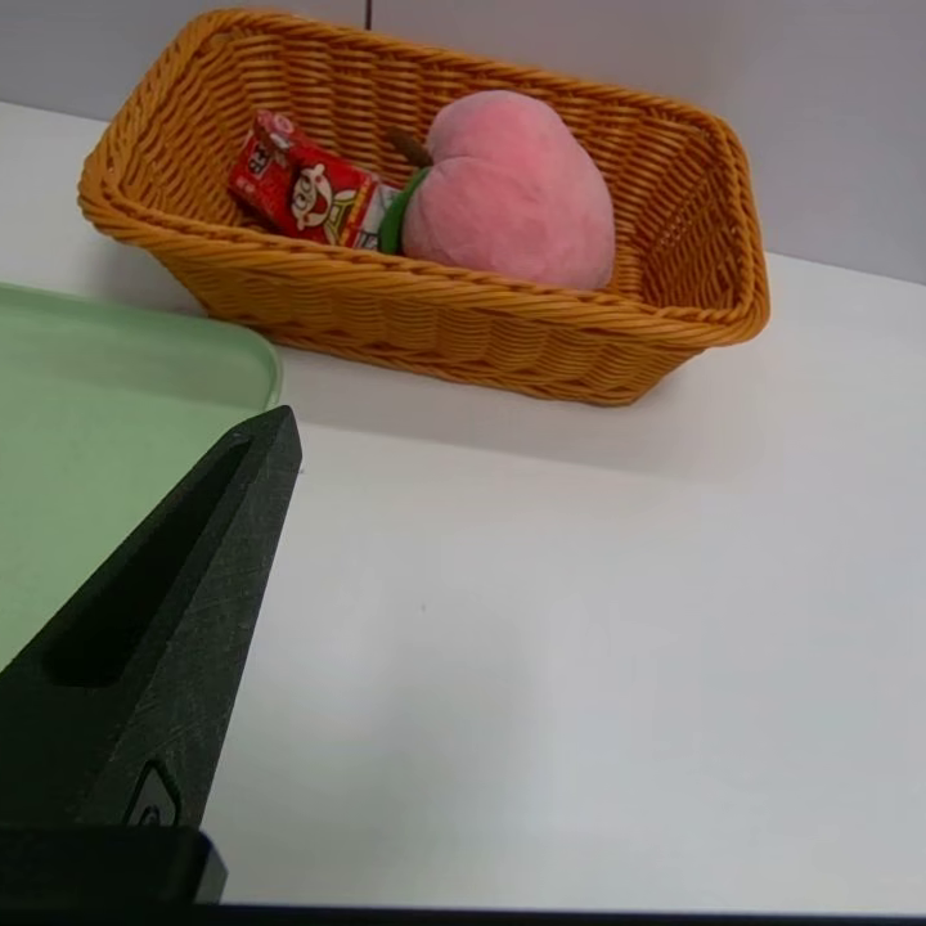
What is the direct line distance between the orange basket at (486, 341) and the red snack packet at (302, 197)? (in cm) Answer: Around 12.1 centimetres
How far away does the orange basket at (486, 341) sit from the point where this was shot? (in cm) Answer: Around 38.1 centimetres
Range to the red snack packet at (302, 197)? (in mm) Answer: Around 406 millimetres
